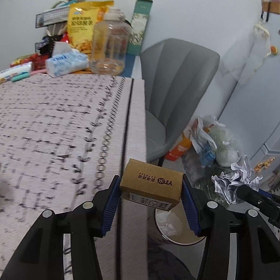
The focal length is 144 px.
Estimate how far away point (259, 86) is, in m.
0.661
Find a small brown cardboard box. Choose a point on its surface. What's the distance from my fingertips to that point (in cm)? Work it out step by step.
Where the fingertips would meet: at (148, 179), depth ≈ 13.1 cm
Small brown cardboard box: at (151, 183), depth ≈ 10.4 cm
Ahead = object depth − fingertip depth = 10.4 − 13.1 = -2.7 cm
Right of the fingertips ≈ 0.2 cm
Down from the fingertips ≈ -0.4 cm
Distance = √(ahead² + right² + down²) = √((-2.7)² + 0.2² + (-0.4)²) = 2.7 cm
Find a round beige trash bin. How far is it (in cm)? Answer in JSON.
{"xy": [174, 228], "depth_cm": 61.1}
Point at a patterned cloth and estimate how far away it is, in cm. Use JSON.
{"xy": [56, 132], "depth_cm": 20.8}
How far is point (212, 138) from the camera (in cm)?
89.6
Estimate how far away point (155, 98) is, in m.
0.792
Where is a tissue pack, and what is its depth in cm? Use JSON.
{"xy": [65, 63], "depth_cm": 34.7}
